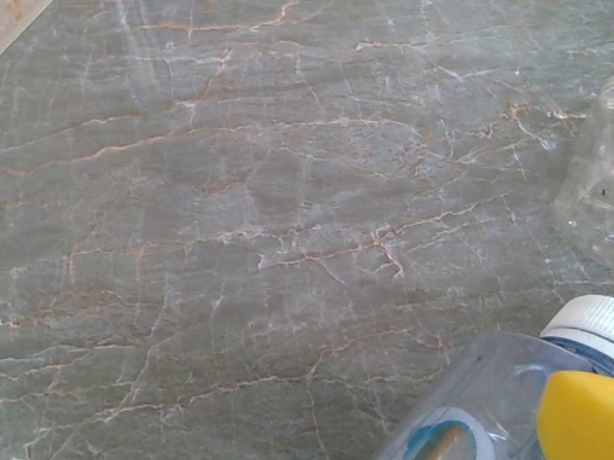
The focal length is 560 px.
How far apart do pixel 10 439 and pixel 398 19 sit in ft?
0.834

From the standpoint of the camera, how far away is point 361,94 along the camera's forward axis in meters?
0.255

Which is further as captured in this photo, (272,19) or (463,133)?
(272,19)

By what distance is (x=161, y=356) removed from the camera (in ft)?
0.599

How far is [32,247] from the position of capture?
21.1cm

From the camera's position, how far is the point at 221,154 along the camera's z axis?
0.236 metres

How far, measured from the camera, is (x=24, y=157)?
0.791 feet

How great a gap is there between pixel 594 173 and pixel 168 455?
0.148 m

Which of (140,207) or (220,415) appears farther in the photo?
(140,207)

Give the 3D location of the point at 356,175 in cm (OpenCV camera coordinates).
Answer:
(1.9, -2.2, 22.6)

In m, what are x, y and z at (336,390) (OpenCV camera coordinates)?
(0.009, 0.048, 0.175)

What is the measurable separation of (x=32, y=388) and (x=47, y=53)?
0.193 meters

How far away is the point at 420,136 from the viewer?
23.8 centimetres

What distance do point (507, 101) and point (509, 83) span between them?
0.042 feet

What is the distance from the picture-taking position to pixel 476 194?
21.8 centimetres

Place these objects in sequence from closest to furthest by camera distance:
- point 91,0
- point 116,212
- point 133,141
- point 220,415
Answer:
point 220,415 < point 116,212 < point 133,141 < point 91,0

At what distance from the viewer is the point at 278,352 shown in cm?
18.2

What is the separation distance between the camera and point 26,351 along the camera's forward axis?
18.5 centimetres

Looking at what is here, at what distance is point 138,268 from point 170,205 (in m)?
0.030

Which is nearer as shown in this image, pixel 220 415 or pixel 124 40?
pixel 220 415

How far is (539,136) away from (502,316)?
0.288 ft

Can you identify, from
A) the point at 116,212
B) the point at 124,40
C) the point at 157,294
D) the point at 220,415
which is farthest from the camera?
the point at 124,40

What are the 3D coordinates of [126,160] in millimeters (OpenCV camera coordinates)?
(-79, -30, 237)
